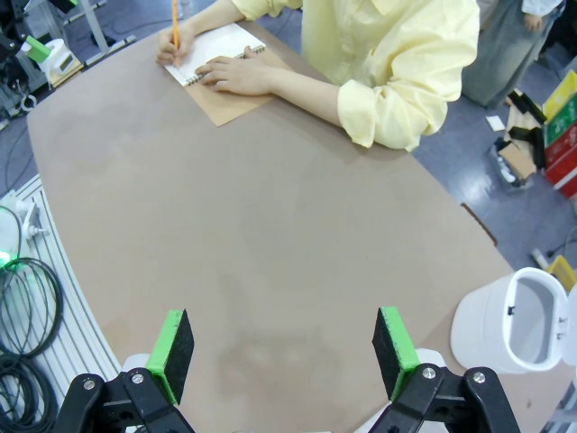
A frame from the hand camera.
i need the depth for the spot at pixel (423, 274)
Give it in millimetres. 476
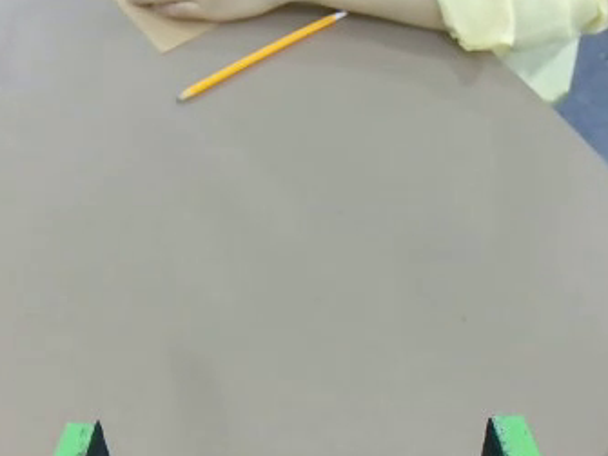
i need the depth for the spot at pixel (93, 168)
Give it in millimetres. 519
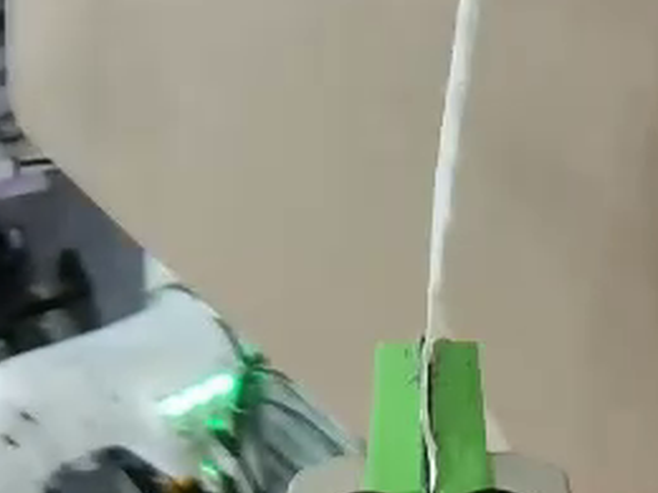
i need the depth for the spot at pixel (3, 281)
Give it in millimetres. 3375
